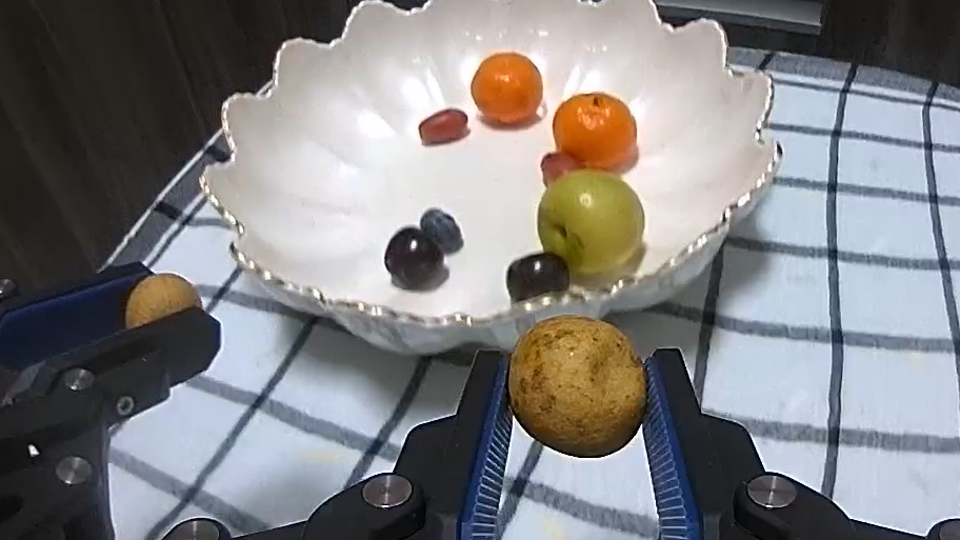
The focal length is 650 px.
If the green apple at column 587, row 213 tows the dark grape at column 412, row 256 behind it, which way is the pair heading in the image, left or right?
Right
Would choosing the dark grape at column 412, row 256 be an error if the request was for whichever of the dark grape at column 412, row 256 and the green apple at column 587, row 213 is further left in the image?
No
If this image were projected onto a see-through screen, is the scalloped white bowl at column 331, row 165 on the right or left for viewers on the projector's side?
Left
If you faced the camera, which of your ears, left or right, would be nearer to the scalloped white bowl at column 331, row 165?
Right
